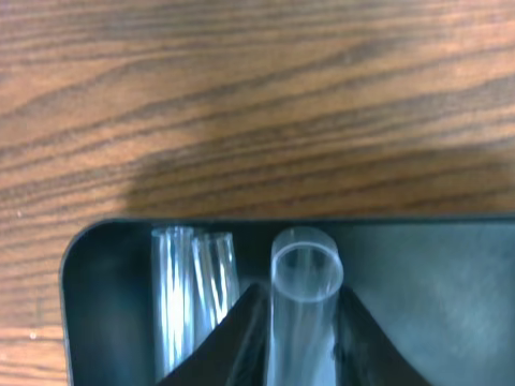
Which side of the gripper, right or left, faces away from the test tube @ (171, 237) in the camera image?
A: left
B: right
B: right
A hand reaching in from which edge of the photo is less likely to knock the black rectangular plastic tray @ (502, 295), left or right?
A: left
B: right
A: left
